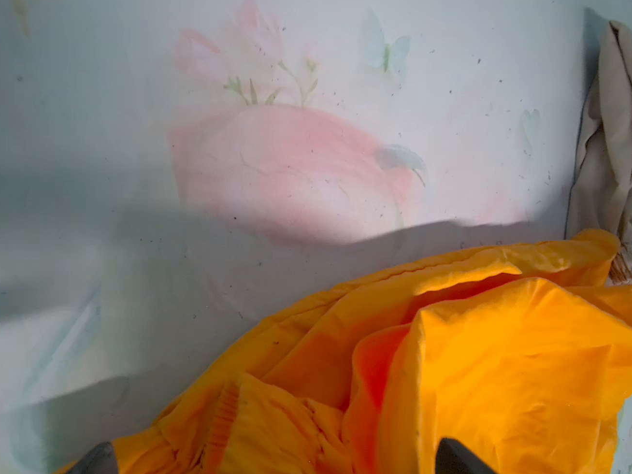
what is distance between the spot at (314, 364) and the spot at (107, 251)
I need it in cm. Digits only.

11

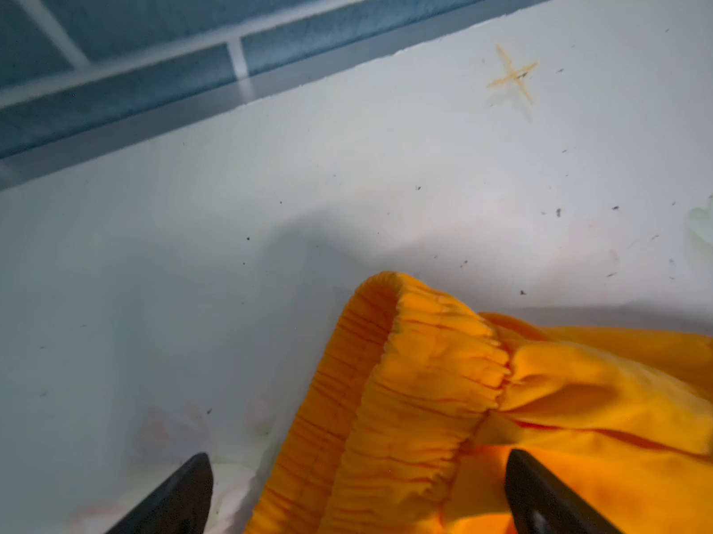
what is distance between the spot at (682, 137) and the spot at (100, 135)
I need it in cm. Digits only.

32

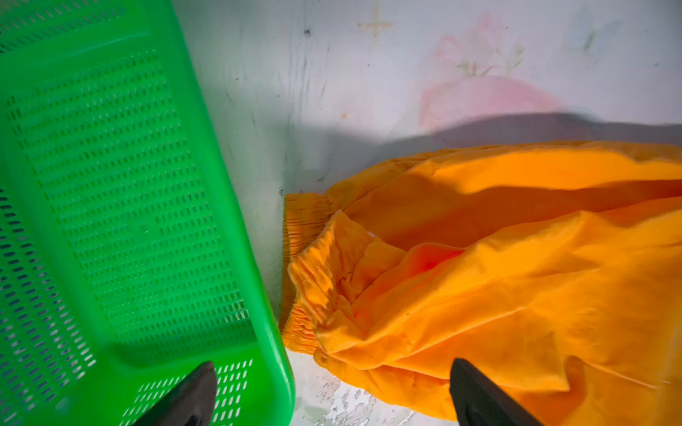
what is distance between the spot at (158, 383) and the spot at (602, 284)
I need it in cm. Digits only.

44

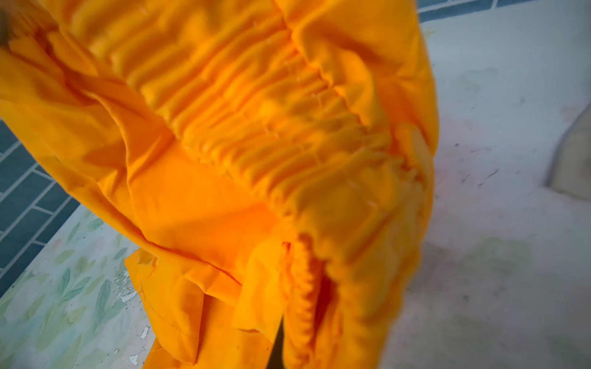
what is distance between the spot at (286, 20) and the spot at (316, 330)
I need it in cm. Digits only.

10

